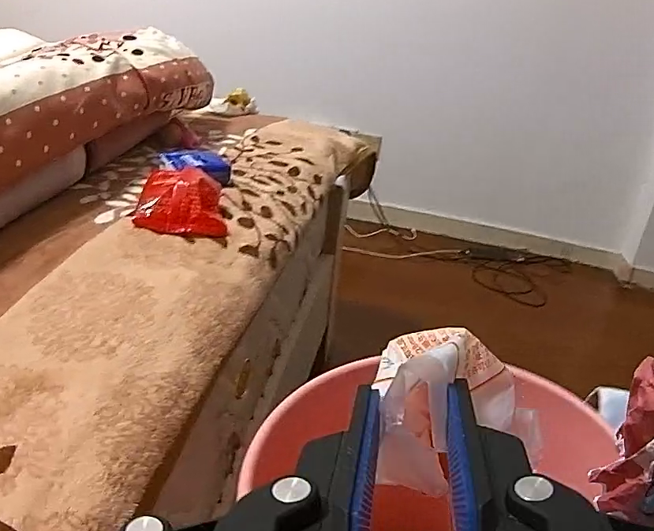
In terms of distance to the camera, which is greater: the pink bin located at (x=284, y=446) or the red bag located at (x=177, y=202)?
The red bag
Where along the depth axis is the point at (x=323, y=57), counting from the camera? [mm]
1575 millimeters
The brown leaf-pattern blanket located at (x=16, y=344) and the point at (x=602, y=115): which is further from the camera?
The point at (x=602, y=115)
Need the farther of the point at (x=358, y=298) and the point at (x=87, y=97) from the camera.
The point at (x=358, y=298)
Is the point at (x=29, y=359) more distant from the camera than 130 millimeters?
Yes
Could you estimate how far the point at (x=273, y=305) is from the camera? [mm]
549 millimeters
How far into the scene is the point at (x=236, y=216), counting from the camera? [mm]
518 millimeters
